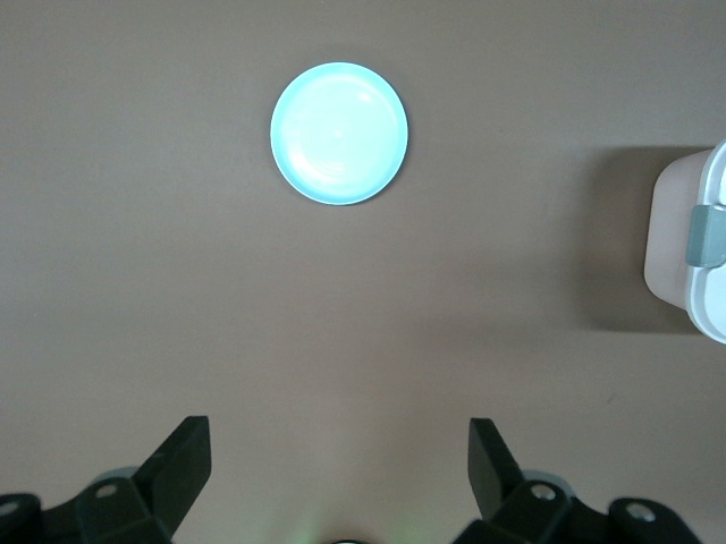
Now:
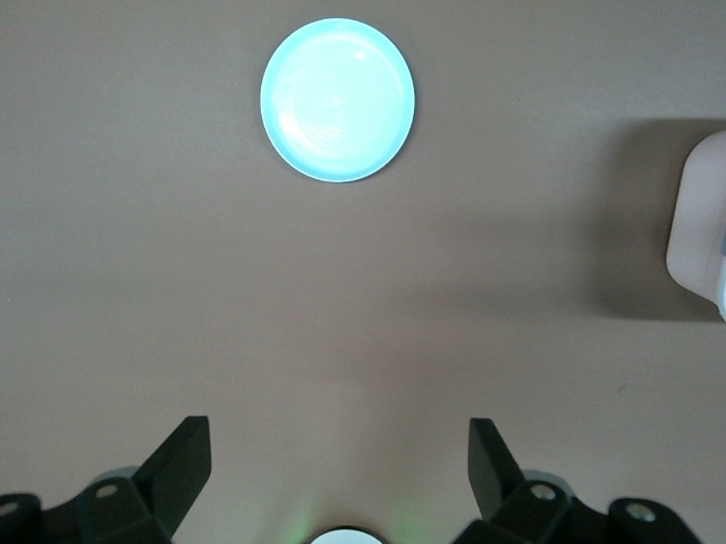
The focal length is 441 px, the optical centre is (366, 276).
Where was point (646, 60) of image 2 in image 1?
[613, 96]
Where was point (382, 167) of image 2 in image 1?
[380, 191]
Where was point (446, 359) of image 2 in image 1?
[442, 371]
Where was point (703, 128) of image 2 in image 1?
[668, 155]
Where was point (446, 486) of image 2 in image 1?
[445, 499]
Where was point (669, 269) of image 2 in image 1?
[647, 282]
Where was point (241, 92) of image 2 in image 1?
[253, 126]
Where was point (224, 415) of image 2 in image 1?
[227, 427]
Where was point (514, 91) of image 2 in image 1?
[497, 123]
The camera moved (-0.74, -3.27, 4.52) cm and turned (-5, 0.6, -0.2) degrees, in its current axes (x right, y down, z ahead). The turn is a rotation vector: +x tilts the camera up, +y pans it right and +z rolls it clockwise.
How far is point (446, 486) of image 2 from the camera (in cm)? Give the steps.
Match in image 1: (445, 499)
Lens distortion: small
Without the rotation = (445, 499) rotated by (5, -0.6, 0.2) degrees = (437, 453)
Shift in y = 453 - 486 = -33 px
Pixels from centre = 453 - 276 = 177 px
Depth = (focal length × move down - pixels from centre × move ahead) / shift = (441 × (-3.27) - 177 × 4.52) / (-33) = (-1442.07 - 800.04) / (-33) = -2242.11 / (-33) = 67.9 cm
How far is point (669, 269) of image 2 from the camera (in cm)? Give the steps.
Match in image 1: (647, 282)
Lens distortion: small
Without the rotation = (647, 282) rotated by (5, -0.6, 0.2) degrees = (641, 245)
Shift in x = 641 - 669 = -28 px
Pixels from centre = 641 - 366 = 275 px
Depth = (focal length × move right - pixels from centre × move ahead) / shift = (441 × (-0.74) - 275 × 4.52) / (-28) = (-326.34 - 1243) / (-28) = -1569.34 / (-28) = 56.0 cm
